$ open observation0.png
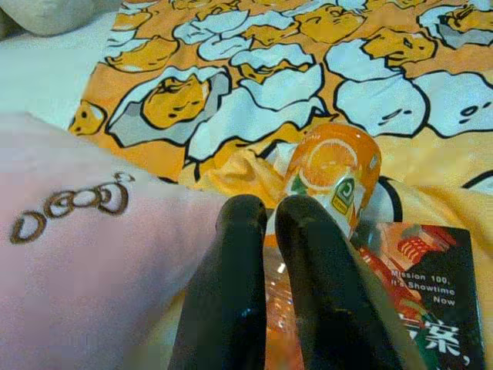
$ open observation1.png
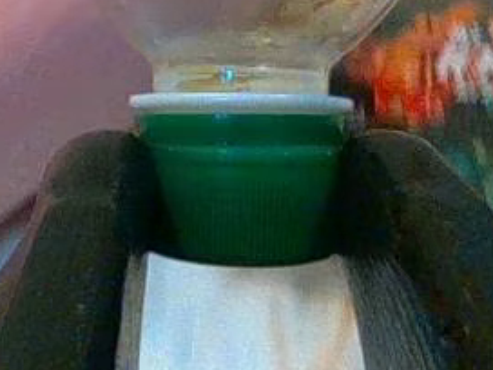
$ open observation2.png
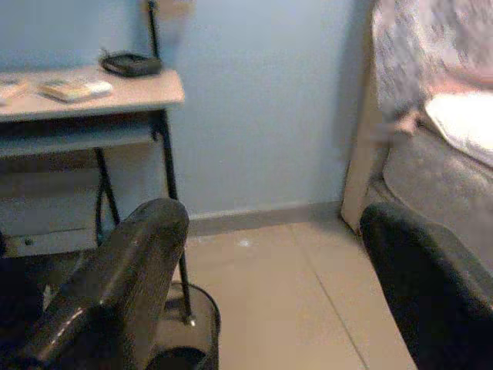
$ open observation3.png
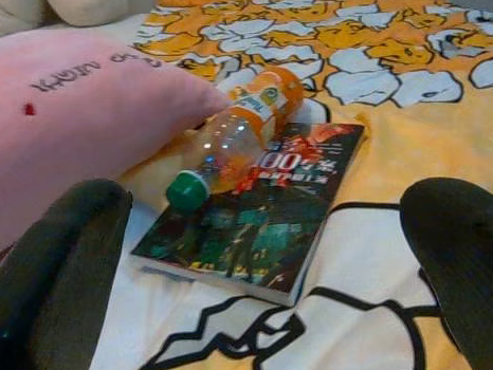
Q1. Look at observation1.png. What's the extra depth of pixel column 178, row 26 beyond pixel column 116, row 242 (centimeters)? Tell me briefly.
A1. 2.7 centimetres more distance.

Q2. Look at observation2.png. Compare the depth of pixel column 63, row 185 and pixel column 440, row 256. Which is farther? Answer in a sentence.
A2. It would be pixel column 63, row 185.

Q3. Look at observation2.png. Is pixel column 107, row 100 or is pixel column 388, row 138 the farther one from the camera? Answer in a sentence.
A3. Pixel column 388, row 138 is the farther one.

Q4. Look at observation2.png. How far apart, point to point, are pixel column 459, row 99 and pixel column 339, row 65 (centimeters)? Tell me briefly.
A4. Roughly 36.5 centimetres in a straight line.

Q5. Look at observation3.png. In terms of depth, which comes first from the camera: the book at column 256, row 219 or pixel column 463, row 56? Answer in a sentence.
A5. The book at column 256, row 219 is closest.

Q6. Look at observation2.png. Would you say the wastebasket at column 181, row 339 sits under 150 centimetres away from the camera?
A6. Yes.

